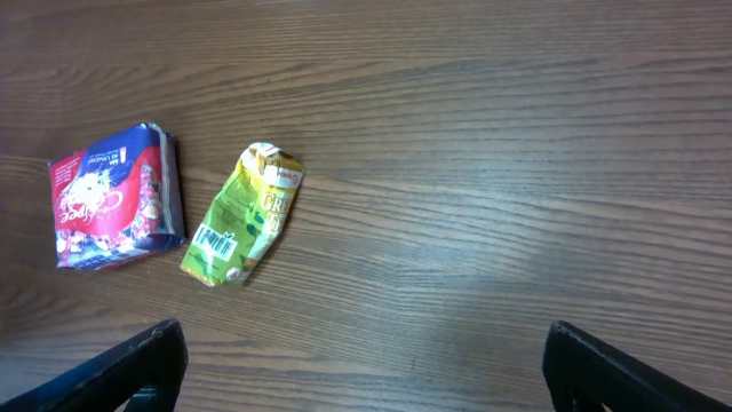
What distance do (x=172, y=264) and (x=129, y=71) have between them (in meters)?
0.252

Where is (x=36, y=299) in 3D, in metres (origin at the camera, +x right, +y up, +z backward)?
(-0.389, -0.113, -0.438)

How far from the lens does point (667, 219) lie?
0.278 metres

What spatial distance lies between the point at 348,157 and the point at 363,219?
6.2 cm

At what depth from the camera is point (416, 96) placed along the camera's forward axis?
1.140ft

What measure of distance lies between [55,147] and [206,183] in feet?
0.794

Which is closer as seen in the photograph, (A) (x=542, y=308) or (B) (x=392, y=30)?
(A) (x=542, y=308)

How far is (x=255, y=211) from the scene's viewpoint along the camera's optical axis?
0.335m

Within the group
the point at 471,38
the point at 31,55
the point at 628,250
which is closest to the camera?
the point at 628,250

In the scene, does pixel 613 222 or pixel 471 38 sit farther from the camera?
pixel 471 38

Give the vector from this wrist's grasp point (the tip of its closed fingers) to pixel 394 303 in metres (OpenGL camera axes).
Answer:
(0.028, -0.052, -0.229)

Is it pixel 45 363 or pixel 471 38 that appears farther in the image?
pixel 45 363

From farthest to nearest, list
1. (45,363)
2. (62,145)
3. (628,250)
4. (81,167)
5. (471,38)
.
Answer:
(62,145) > (45,363) > (81,167) > (471,38) > (628,250)

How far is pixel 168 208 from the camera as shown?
0.366 meters

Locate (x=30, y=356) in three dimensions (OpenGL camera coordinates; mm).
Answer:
(-385, -177, -426)

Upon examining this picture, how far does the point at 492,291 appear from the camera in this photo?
304 millimetres

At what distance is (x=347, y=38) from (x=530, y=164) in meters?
0.218

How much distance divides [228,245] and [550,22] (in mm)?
345

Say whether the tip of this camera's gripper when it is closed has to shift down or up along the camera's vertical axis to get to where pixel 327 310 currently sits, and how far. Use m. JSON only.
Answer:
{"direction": "down", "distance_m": 0.063}

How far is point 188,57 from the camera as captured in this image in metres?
0.433

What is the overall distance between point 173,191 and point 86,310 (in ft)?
0.594

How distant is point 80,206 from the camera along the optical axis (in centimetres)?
36.0

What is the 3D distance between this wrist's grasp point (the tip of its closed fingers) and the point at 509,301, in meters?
0.240

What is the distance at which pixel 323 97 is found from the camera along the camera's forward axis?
37.5 cm

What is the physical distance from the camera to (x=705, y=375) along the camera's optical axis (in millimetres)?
258

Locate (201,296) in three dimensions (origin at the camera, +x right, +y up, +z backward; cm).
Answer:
(-16.4, -9.5, -37.7)

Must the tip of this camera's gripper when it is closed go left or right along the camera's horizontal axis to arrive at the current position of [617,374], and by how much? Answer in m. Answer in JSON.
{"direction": "right", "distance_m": 0.048}
